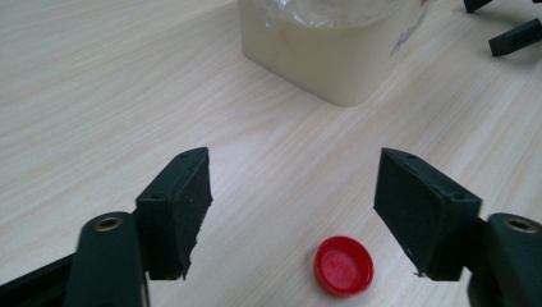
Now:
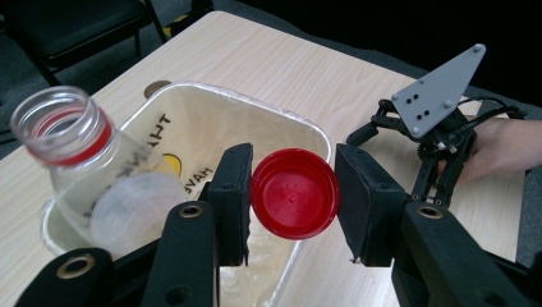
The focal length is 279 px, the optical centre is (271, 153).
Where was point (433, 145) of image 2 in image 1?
moved
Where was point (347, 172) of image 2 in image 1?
on the gripper
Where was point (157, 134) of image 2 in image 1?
out of view
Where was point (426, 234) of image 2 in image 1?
on the gripper
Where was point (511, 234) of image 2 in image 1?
out of view
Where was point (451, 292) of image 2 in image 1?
on the gripper
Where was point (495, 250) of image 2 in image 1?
out of view
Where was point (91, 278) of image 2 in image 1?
on the gripper
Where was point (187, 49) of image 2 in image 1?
out of view
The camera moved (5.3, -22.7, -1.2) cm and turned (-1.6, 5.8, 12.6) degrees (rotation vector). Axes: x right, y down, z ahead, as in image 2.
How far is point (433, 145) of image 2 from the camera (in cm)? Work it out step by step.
In image 1: it moved, so can't triangulate
Estimated depth ~ 27.7 cm
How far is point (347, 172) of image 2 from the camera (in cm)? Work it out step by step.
In image 1: it moves with the camera, so can't triangulate
Estimated depth ~ 9.3 cm
